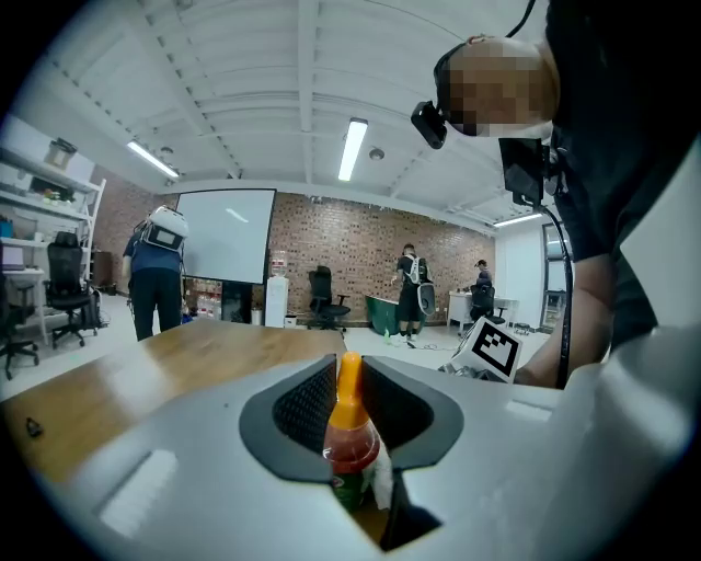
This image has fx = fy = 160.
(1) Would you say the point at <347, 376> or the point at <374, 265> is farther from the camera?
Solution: the point at <374, 265>
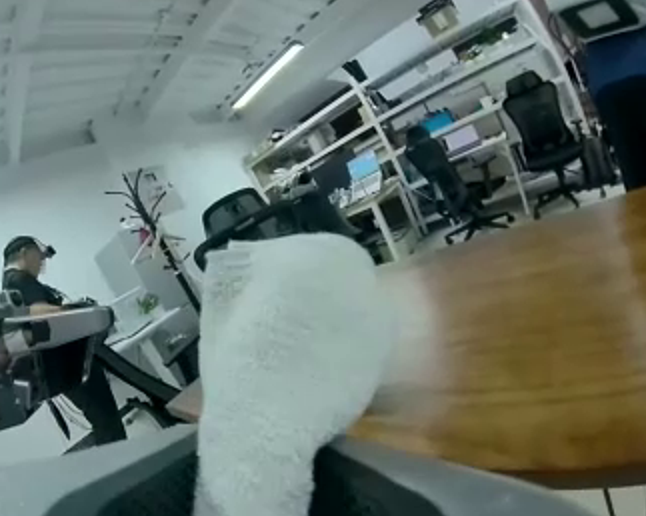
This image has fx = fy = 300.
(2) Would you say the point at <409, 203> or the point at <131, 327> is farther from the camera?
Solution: the point at <409, 203>
